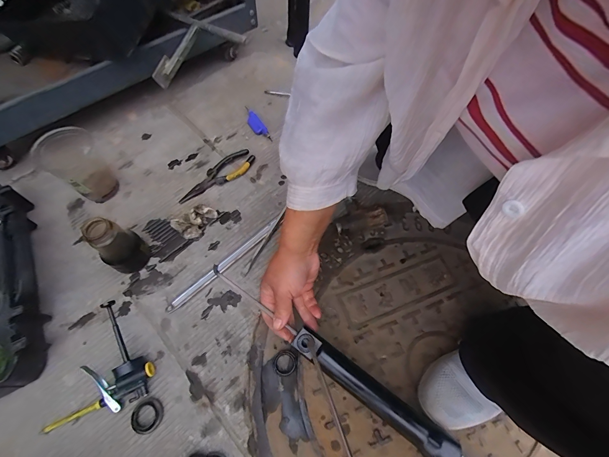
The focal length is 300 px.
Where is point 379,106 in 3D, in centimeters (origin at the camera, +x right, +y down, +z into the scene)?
(7.7, -12.5, 30.7)

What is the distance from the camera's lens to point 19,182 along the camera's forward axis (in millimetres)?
611

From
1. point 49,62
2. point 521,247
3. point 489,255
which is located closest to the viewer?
point 521,247

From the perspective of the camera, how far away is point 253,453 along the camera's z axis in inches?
16.09

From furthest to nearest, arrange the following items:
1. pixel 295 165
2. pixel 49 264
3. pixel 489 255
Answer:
pixel 49 264 > pixel 295 165 > pixel 489 255

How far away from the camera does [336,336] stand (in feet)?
1.605

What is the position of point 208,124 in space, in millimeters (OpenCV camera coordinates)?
(-224, -241, 691)

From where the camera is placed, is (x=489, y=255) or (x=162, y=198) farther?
(x=162, y=198)

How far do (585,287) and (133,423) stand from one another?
529mm

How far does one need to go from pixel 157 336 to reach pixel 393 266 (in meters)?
0.418

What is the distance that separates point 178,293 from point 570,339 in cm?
49.9

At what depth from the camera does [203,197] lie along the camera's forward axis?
60.0 cm

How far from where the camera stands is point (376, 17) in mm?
240

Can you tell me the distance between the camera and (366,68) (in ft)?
0.887

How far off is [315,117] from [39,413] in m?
0.553

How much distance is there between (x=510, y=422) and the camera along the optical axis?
44.1 centimetres

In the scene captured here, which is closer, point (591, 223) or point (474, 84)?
point (591, 223)

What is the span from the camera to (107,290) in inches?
20.21

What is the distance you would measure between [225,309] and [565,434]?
0.430 metres

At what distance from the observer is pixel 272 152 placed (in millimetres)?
660

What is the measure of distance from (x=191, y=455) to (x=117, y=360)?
0.588ft

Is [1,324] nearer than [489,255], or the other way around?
[489,255]

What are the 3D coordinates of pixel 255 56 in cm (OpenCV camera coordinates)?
(-13.8, -48.2, 83.4)
